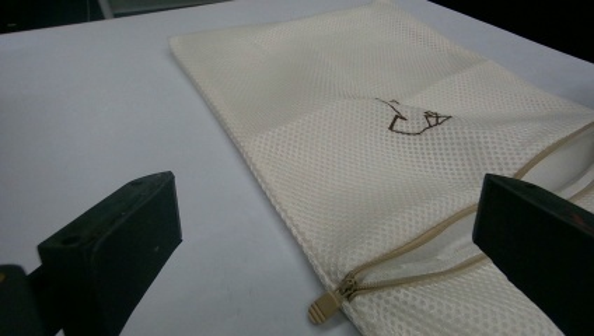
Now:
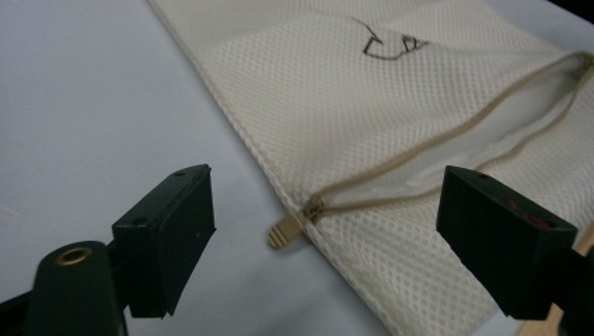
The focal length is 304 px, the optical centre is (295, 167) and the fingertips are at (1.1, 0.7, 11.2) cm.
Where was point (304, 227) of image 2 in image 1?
[340, 304]
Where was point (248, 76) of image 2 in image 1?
[287, 160]
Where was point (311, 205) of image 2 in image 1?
[345, 284]
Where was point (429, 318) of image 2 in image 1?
out of view
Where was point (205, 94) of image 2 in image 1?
[251, 179]
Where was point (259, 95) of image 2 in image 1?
[297, 178]
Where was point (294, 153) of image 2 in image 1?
[329, 232]
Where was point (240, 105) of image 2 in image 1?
[280, 188]
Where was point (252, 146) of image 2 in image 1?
[292, 226]
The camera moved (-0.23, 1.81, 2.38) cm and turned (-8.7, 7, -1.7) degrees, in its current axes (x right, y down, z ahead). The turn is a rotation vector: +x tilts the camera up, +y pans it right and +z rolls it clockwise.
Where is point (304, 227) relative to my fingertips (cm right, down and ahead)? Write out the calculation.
Same point in image 1: (340, 304)
Lens distortion: small
Without the rotation = (340, 304) rotated by (8.7, -7, 1.7) degrees = (298, 251)
Parallax in y = 251 - 227 = 24 px
Pixels from centre = 251 - 167 = 84 px
Depth = (focal length * move down - pixels from centre * move ahead) / parallax = (304 * 1.81 - 84 * 2.38) / 24 = (550.24 - 199.92) / 24 = 350.32 / 24 = 14.6 cm
Right of the camera = (x - centre x) * depth / focal length = (304 - 295) * 14.6 / 304 = 0.4 cm
Down from the camera = (y - centre y) * depth / focal length = (227 - 167) * 14.6 / 304 = 2.9 cm
From the fingertips = (right, down, depth) - fingertips = (0.4, 2.9, 14.6) - (1.1, 0.7, 11.2) = (-0.7, 2.2, 3.4) cm
If I closed now, would that point be between the fingertips? no
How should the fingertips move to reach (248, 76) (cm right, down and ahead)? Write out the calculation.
Same point in image 1: (287, 160)
Lens distortion: small
Without the rotation = (287, 160) rotated by (8.7, -7, 1.7) degrees = (250, 112)
Parallax in y = 112 - 76 = 36 px
Pixels from centre = 112 - 167 = -55 px
Depth = (focal length * move down - pixels from centre * move ahead) / parallax = (304 * 1.81 - (-55) * 2.38) / 36 = (550.24 - (-130.9)) / 36 = 681.14 / 36 = 18.9 cm
Right of the camera = (x - centre x) * depth / focal length = (248 - 295) * 18.9 / 304 = -2.9 cm
Down from the camera = (y - centre y) * depth / focal length = (76 - 167) * 18.9 / 304 = -5.7 cm
From the fingertips = (right, down, depth) - fingertips = (-2.9, -5.7, 18.9) - (1.1, 0.7, 11.2) = (-4.0, -6.4, 7.7) cm
If I closed now, would that point be between the fingertips? no
